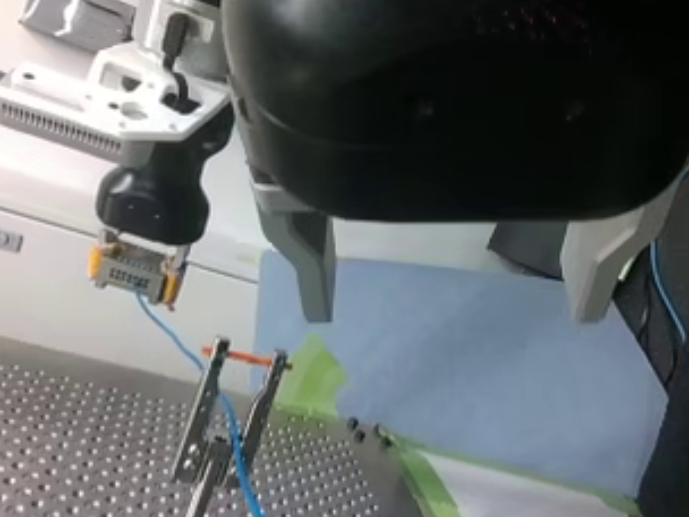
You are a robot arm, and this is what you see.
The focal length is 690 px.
Q: Could you work out the distance between the point at (368,427) and the point at (239,309) in centimeters? Tell me briefly.
A: Straight line: 42.4 centimetres.
Q: distance the point at (447,409) and the point at (50,275)
(Unit: centimeters) Tell me briefly.
A: My estimate is 62.8 centimetres.
Q: Okay, the point at (447,409) versus the point at (368,427): which one's closer to the camera? Tell me briefly.
A: That would be the point at (368,427).
Q: Estimate how far from the lens the point at (239,309) is. (Unit: centimeters) Tell me briefly.
A: It's 110.5 centimetres away.
Q: Estimate depth: the point at (30,291). (Unit: centimeters) Tell me briefly.
A: Roughly 107.7 centimetres.
Q: distance from the point at (30,291) to the point at (73,280) in centimeters? Tell me briefly.
A: I'd say 6.1 centimetres.
Q: i need the depth for the point at (50,275)
(Unit: centimeters) Tell me briefly.
A: 108.3 centimetres, roughly.
